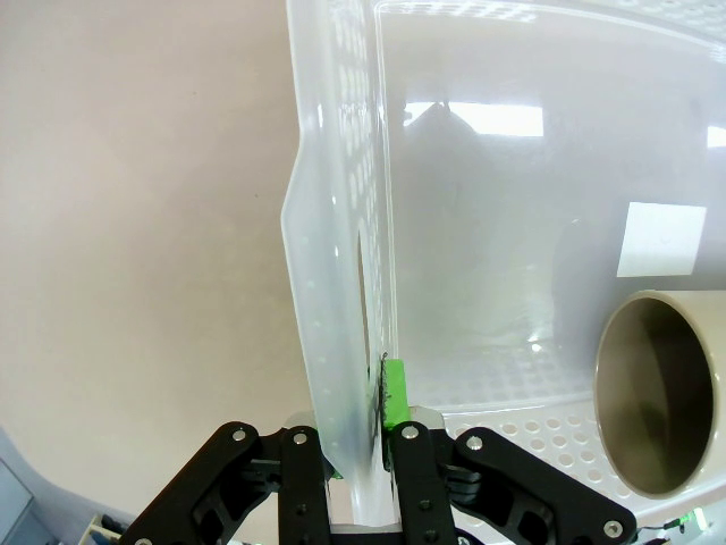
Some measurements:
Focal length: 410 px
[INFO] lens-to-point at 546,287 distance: 18.1 centimetres
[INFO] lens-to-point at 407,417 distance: 10.9 centimetres
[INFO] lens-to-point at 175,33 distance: 14.2 centimetres
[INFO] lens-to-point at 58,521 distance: 42.3 centimetres
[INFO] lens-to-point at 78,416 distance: 26.8 centimetres
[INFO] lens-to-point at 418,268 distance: 18.5 centimetres
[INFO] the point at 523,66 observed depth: 14.0 centimetres
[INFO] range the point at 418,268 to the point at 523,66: 9.9 centimetres
